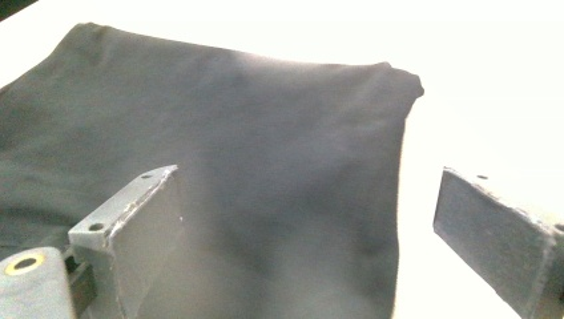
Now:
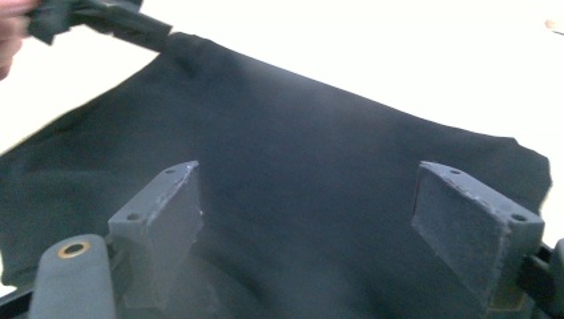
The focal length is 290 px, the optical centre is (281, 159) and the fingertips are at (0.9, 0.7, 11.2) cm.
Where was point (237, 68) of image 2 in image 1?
[138, 48]
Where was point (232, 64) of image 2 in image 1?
[132, 45]
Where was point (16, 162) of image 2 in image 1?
out of view
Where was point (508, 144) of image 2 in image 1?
[382, 69]
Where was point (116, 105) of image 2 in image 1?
[15, 102]
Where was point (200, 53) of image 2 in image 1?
[98, 40]
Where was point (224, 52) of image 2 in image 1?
[123, 35]
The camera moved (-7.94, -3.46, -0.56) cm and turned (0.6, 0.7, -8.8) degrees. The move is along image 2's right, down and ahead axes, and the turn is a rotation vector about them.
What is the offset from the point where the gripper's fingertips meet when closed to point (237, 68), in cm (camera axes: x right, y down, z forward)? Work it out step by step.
Same point in image 1: (138, 48)
Lens distortion: small
Corrected for the turn = (138, 48) rotated by (-0.6, -0.7, 8.8) degrees = (153, 30)
Parallax in x = 153 - 237 = -84 px
Pixels from centre = 153 - 281 = -128 px
Depth = (focal length * move right - pixels from centre * move ahead) / parallax = (290 * (-7.94) - (-128) * (-0.56)) / (-84) = (-2302.6 - 71.68) / (-84) = -2374.28 / (-84) = 28.3 cm
Right of the camera = (x - centre x) * depth / focal length = (237 - 281) * 28.3 / 290 = -4.3 cm
Down from the camera = (y - centre y) * depth / focal length = (68 - 159) * 28.3 / 290 = -8.9 cm
Offset = (right, down, depth) - fingertips = (-4.3, -8.9, 28.3) - (0.9, 0.7, 11.2) = (-5.2, -9.6, 17.1) cm
Would closing now pinch that exact spot? no
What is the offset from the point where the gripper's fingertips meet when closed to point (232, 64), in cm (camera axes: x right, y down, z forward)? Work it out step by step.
Same point in image 1: (132, 45)
Lens distortion: small
Corrected for the turn = (132, 45) rotated by (-0.6, -0.7, 8.8) degrees = (147, 26)
Parallax in x = 147 - 232 = -85 px
Pixels from centre = 147 - 281 = -134 px
Depth = (focal length * move right - pixels from centre * move ahead) / parallax = (290 * (-7.94) - (-134) * (-0.56)) / (-85) = (-2302.6 - 75.04) / (-85) = -2377.64 / (-85) = 28.0 cm
Right of the camera = (x - centre x) * depth / focal length = (232 - 281) * 28.0 / 290 = -4.7 cm
Down from the camera = (y - centre y) * depth / focal length = (64 - 159) * 28.0 / 290 = -9.2 cm
Offset = (right, down, depth) - fingertips = (-4.7, -9.2, 28.0) - (0.9, 0.7, 11.2) = (-5.6, -9.9, 16.8) cm
Would closing now pinch that exact spot? no
